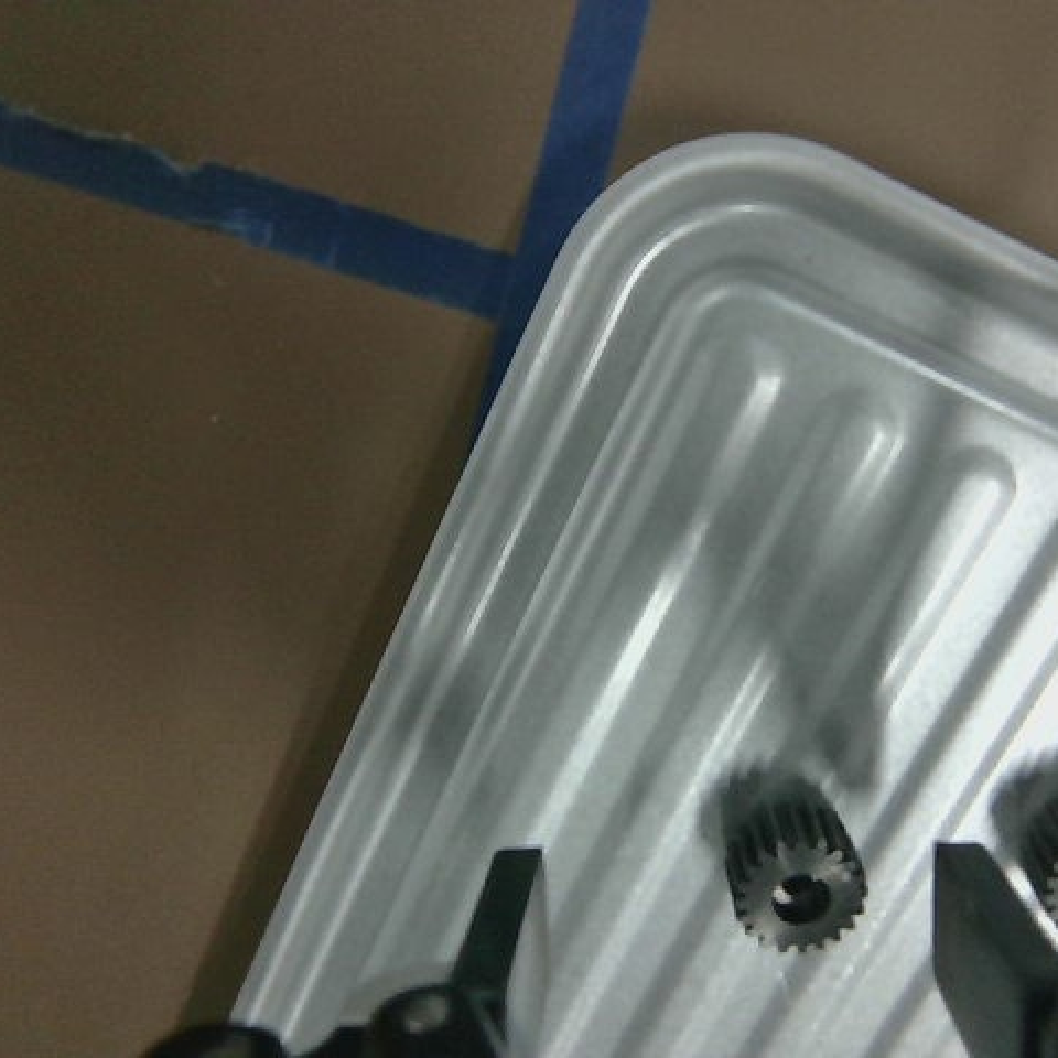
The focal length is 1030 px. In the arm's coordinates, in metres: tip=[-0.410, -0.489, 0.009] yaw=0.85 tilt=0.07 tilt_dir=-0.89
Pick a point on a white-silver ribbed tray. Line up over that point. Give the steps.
White-silver ribbed tray: at (679, 444)
Spot straight below the gripper: (736, 898)
Error right in the image ≈ -0.007 m
Error up in the image ≈ 0.071 m
Image right, in the arm's axes = (cos(yaw), sin(yaw)) = (cos(0.85), sin(0.85)) = (0.660, 0.751)
Image up, in the arm's axes = (-sin(yaw), cos(yaw)) = (-0.751, 0.660)
Move = error right · image right + error up · image up = -0.007 · (0.660, 0.751) + 0.071 · (-0.751, 0.660) = (-0.058, 0.042) m
New position = tip + move = (-0.410, -0.489) + (-0.058, 0.042) = (-0.468, -0.447) m
Distance to move = √((-0.058)² + 0.042²) = 0.072 m
Lined up already (within 0.02 m)? 0.072 ≥ 0.02, so no
